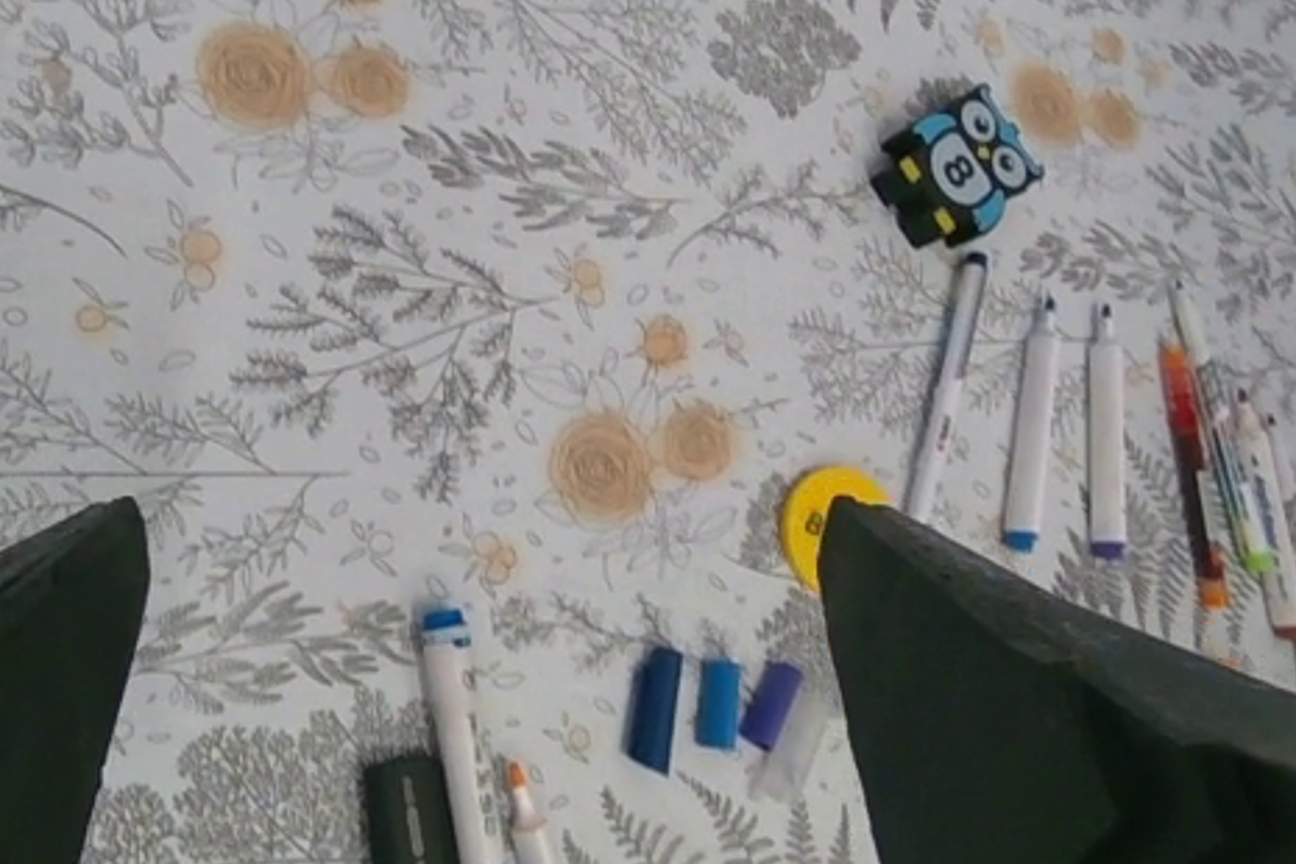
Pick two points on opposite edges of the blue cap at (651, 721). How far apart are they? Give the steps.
Real size ≈ 4.0 cm
Endpoints: (646, 765), (661, 646)
Size in the image = √((661 - 646)² + (765 - 646)²) = 120 px
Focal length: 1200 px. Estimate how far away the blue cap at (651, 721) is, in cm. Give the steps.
Distance from the camera = focal length × real size / size in the image = 1200 × 4.0 / 120 = 40.0 cm
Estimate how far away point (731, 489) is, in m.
0.444
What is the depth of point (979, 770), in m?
0.101
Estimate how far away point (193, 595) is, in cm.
37.0
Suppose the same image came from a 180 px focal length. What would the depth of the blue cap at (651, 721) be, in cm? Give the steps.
Distance from the camera = focal length × real size / size in the image = 180 × 4.0 / 120 = 6.0 cm
